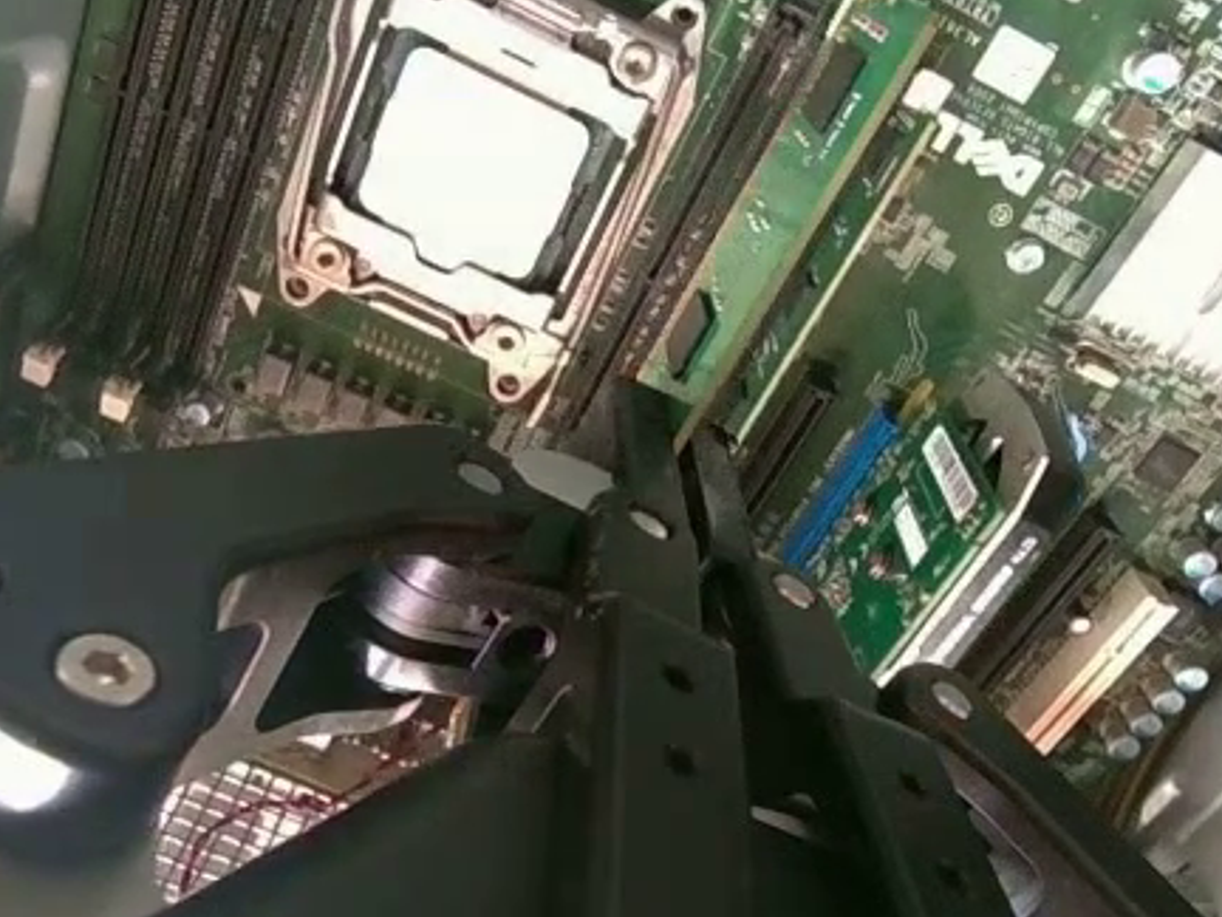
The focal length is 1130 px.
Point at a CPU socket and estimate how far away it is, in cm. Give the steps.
Pixel: (496, 123)
Edge pixels: (326, 64), (643, 214)
Span in the image = sqrt((643 - 326)^2 + (214 - 64)^2) = 351 px
True span ≈ 7.6 cm
Depth = focal length * true span / span in the image = 1130 * 7.6 / 351 = 24.5 cm
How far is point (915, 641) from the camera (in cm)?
22.4
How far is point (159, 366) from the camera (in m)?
0.281
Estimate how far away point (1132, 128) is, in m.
0.234
